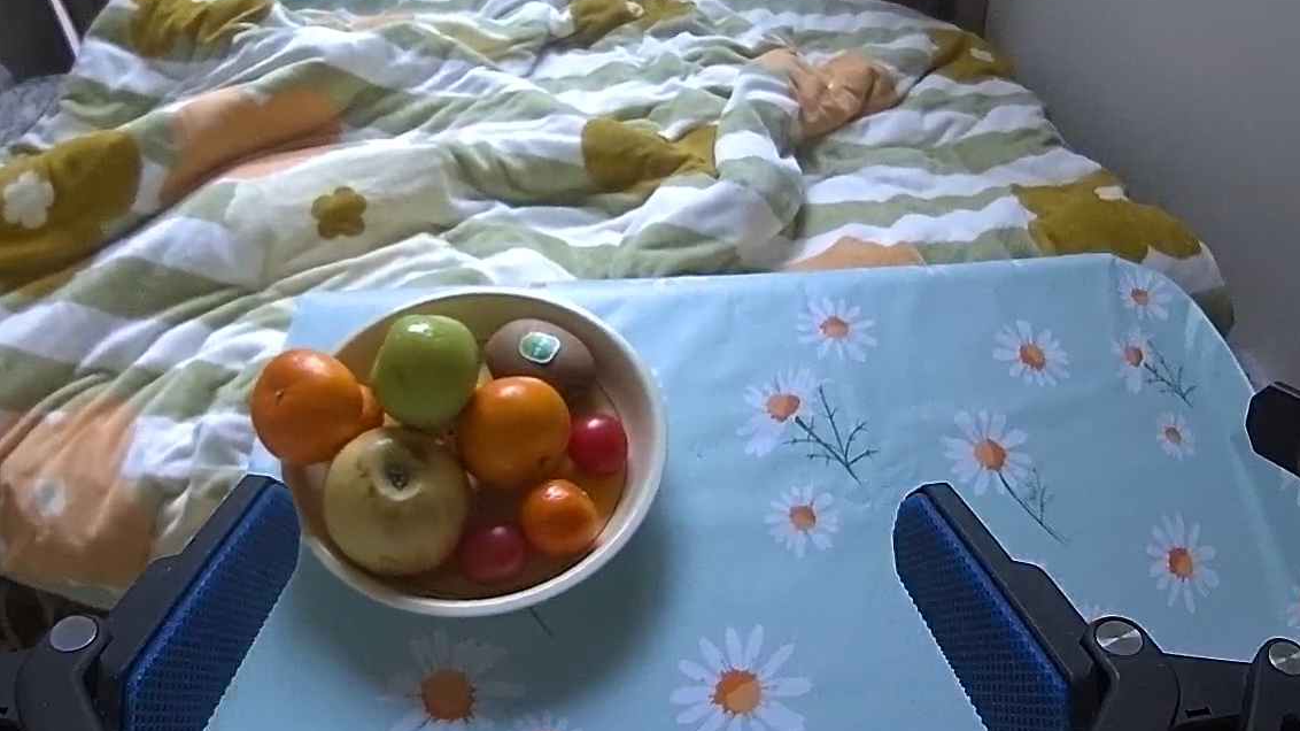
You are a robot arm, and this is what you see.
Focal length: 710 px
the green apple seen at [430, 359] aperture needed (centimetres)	4.8
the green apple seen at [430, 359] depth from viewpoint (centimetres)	31.9
